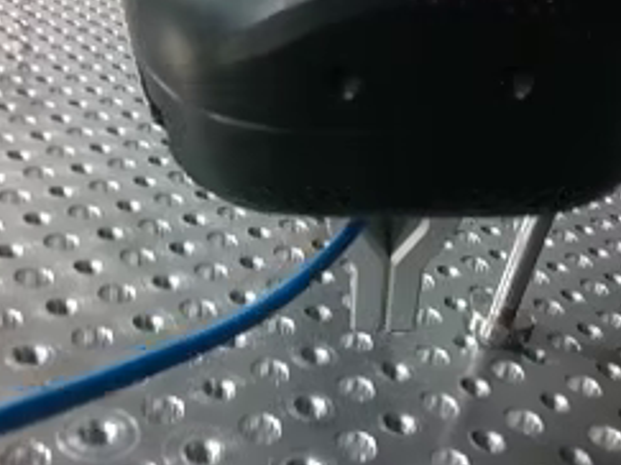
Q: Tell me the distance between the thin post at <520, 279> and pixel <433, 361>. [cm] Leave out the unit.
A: 3.3
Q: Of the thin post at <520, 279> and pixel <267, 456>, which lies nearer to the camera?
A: pixel <267, 456>
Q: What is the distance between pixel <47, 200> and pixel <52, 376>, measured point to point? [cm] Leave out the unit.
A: 8.3
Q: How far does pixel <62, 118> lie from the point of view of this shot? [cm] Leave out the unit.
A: 29.2
